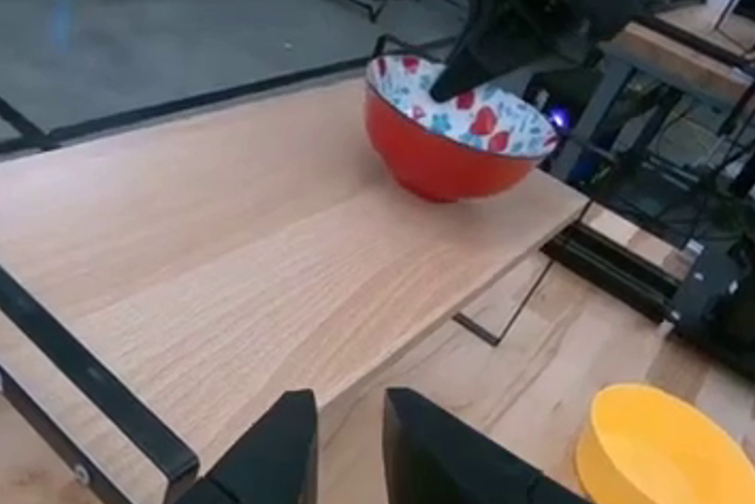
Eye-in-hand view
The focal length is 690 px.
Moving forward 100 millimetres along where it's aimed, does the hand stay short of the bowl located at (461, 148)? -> Yes
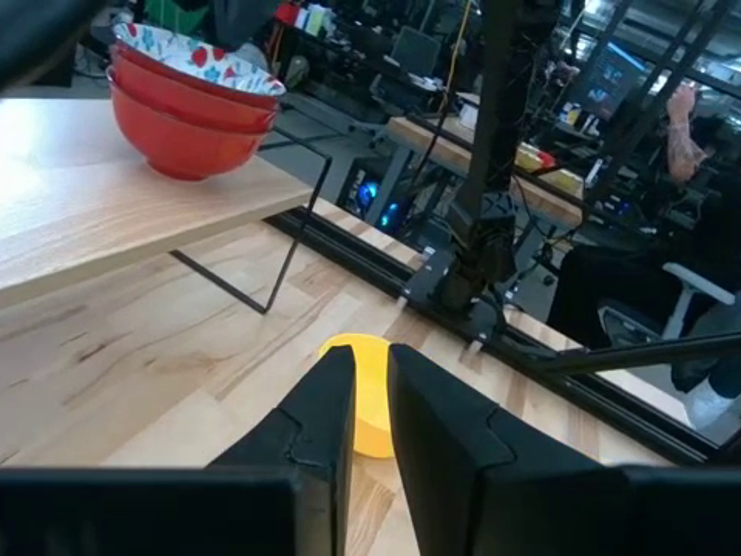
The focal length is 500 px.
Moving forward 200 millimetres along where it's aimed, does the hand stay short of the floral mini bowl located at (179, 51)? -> Yes
